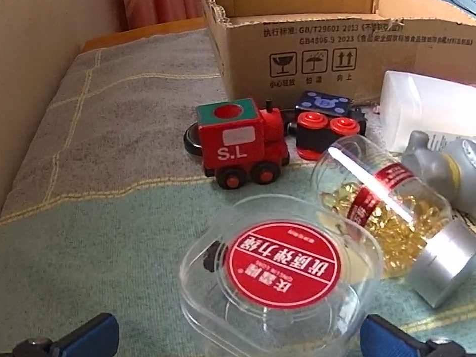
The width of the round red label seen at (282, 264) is 0.044 m.
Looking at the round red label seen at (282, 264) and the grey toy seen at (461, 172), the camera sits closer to the round red label.
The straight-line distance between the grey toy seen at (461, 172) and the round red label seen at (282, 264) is 0.126 m.
